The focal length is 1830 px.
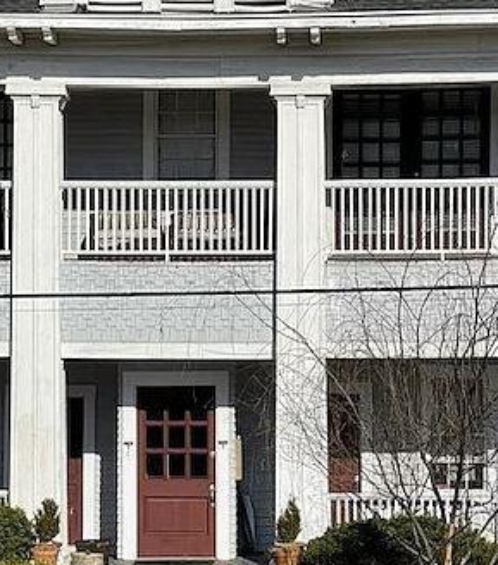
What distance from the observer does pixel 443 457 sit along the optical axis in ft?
66.0

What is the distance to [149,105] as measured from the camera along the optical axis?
23.6m

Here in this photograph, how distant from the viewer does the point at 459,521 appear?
1866cm

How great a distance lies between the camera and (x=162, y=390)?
23433 mm

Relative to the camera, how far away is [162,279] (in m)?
22.3

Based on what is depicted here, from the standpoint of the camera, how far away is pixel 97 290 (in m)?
22.3

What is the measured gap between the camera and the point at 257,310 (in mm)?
22136

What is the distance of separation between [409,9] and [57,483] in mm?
7078

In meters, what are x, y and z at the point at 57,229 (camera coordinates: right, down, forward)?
(-2.32, -0.64, 22.11)

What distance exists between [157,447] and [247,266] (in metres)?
2.78

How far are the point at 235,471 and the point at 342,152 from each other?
4333mm

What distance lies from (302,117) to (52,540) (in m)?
5.84

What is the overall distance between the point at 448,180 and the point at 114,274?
13.9 feet

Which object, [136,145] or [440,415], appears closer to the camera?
[440,415]

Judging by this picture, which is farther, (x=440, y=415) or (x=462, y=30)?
(x=462, y=30)

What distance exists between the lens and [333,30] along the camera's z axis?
21.6 meters

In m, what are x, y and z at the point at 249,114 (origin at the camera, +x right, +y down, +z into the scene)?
(0.00, -2.18, 23.72)

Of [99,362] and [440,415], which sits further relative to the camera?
[99,362]

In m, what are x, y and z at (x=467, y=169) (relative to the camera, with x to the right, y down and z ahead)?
(2.80, -1.45, 23.51)

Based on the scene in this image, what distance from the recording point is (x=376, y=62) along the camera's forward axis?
22.1 metres

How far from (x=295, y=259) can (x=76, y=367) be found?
3669 millimetres
